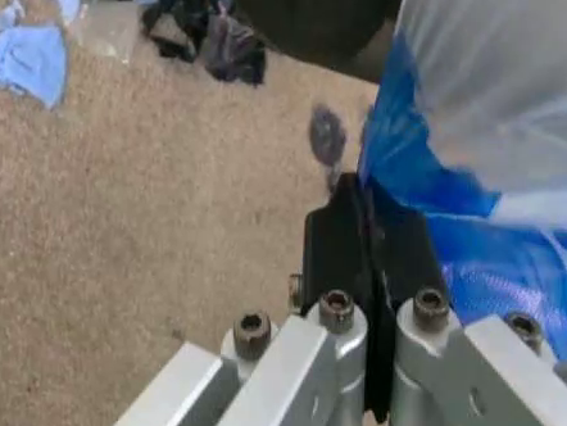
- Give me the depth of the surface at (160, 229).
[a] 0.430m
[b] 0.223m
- a
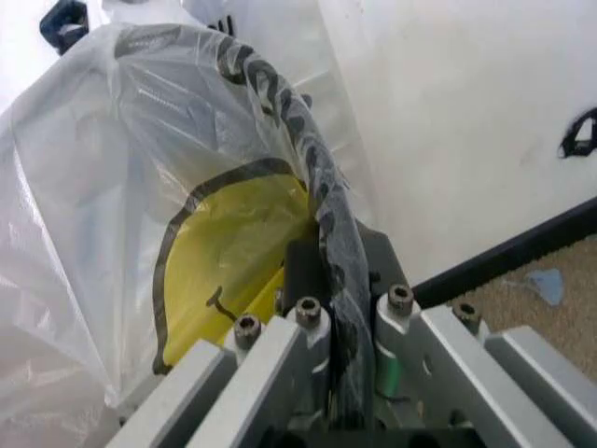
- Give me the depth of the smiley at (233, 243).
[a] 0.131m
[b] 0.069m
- a
